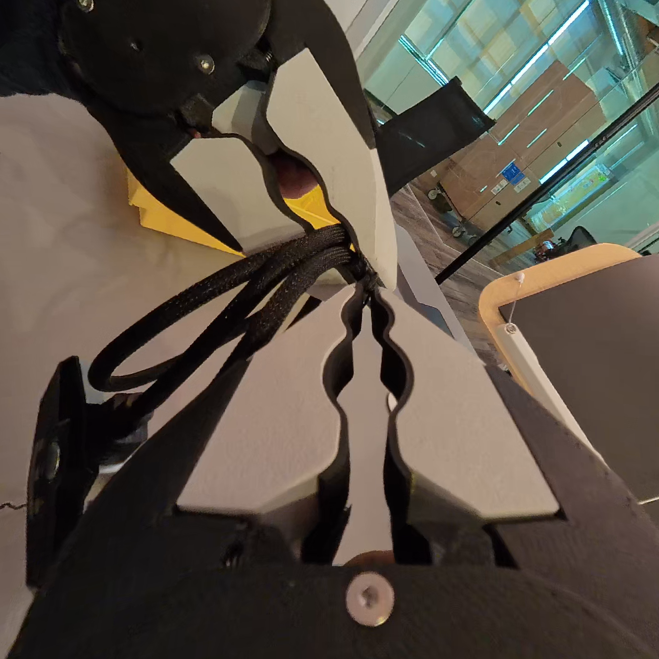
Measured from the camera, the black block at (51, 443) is 0.15m away.
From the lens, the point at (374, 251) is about 0.15m away.
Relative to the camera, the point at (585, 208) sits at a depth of 4.50m.
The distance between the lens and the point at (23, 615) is 0.22m.
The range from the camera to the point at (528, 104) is 3.49m.
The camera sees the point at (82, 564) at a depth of 0.06m.
